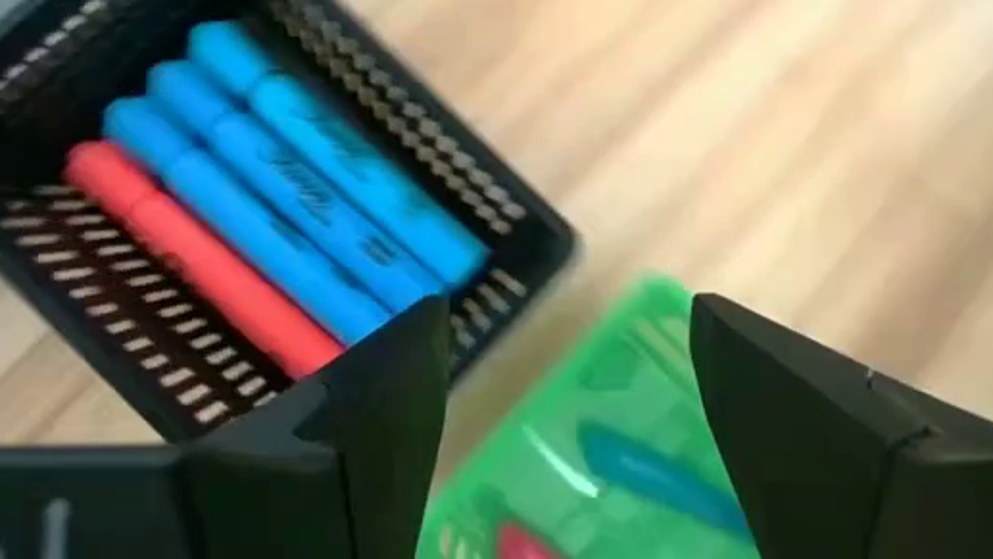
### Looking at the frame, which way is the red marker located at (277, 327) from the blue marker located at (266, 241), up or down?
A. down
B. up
A.

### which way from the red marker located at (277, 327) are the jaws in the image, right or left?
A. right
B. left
A.

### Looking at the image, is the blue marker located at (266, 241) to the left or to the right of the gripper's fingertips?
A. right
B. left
B.

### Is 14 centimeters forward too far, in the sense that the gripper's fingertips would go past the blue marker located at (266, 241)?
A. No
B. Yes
B.

